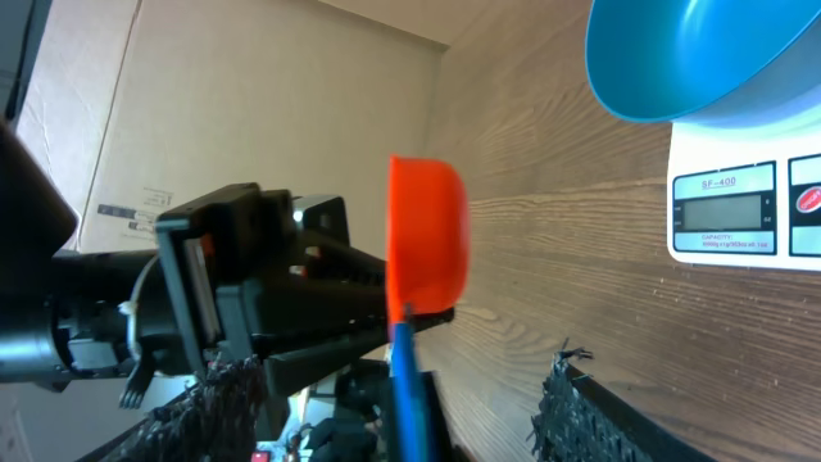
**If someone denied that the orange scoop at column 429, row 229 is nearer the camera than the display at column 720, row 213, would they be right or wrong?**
wrong

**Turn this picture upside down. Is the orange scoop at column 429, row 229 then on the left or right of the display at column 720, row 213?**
right

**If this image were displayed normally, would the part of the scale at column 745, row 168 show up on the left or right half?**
right

